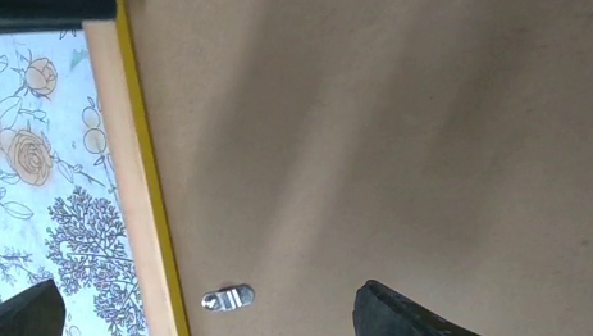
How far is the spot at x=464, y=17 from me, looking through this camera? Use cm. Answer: approx. 17.3 centimetres
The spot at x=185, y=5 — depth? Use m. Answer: approx. 0.204 metres
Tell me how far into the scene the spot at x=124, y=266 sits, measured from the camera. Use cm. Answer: approx. 24.0 centimetres
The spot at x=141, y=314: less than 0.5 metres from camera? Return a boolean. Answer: true
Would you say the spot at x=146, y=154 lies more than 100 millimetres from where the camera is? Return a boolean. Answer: true
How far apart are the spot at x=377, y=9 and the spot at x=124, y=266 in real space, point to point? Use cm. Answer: approx. 14.9 centimetres
